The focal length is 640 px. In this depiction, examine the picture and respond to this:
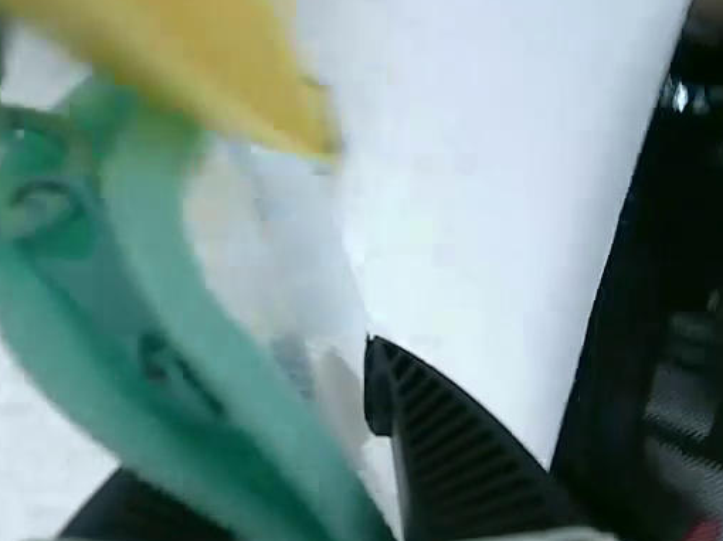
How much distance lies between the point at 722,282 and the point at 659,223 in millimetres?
88

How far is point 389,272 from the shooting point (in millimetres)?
339

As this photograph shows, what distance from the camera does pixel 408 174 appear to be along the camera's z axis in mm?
334

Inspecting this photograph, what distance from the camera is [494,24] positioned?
0.349 m

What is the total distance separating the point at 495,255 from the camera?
0.388 meters

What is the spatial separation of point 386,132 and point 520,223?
12.3 cm

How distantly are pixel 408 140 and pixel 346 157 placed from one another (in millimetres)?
40

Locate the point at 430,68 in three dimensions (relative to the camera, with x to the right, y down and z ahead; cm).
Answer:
(3.5, -10.3, 32.8)

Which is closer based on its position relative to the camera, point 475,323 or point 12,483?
point 12,483

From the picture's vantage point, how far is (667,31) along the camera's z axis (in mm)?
449

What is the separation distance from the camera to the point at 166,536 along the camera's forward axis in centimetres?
8.4

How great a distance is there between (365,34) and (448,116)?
0.221ft

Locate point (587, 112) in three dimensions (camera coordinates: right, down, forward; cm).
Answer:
(14.7, -10.2, 41.5)

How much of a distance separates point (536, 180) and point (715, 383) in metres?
0.274

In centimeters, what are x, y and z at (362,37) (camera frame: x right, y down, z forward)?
(0.0, -10.8, 30.0)

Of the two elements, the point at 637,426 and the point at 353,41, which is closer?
the point at 353,41

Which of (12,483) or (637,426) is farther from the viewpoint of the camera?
(637,426)

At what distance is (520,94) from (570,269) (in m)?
0.132

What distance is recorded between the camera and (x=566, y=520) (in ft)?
0.286

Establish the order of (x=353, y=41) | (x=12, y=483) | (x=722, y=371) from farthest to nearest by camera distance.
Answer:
(x=722, y=371) → (x=353, y=41) → (x=12, y=483)

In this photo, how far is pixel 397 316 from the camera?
0.349m

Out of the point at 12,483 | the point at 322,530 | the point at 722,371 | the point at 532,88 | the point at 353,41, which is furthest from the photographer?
the point at 722,371

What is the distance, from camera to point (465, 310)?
1.253ft
